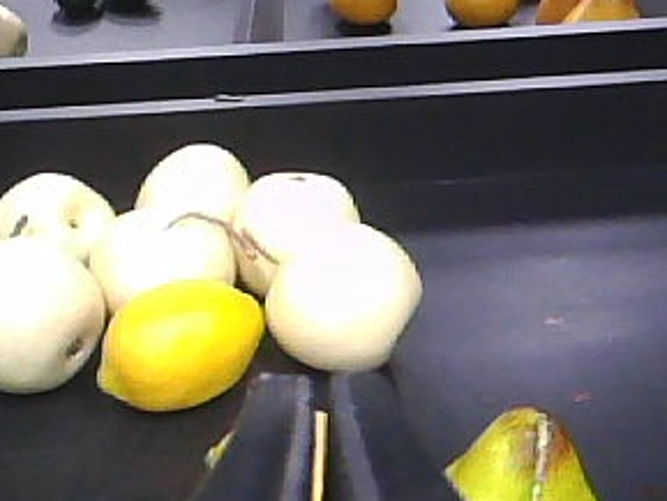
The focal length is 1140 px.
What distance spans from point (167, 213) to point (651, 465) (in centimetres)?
30.4

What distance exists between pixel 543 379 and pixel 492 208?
21.6 centimetres

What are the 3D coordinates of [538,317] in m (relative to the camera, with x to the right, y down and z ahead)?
(0.122, 0.040, 0.688)

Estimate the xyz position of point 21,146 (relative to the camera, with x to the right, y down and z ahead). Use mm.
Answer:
(-227, -75, 823)

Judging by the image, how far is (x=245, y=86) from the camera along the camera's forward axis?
0.933m

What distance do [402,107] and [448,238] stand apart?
116mm

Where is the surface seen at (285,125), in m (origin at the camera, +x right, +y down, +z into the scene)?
(-0.036, -0.092, 0.836)

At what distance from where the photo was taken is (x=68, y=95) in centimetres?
91.9

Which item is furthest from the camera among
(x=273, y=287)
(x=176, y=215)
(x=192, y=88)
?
(x=192, y=88)

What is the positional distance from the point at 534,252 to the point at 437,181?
13.0 cm

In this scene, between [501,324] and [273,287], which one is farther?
[501,324]

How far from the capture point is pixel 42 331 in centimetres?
59.8

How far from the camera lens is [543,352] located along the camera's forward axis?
65.5 cm

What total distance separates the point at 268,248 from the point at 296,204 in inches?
1.40

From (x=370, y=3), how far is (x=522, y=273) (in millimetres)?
537

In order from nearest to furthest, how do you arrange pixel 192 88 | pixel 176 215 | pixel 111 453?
pixel 111 453
pixel 176 215
pixel 192 88

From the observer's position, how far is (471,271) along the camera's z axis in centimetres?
74.3

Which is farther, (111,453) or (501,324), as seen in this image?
(501,324)

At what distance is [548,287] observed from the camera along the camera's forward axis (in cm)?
71.8

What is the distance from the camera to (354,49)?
927mm

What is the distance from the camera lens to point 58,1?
127.9cm

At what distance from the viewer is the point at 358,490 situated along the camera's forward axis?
9.3 cm

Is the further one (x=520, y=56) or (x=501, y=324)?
(x=520, y=56)
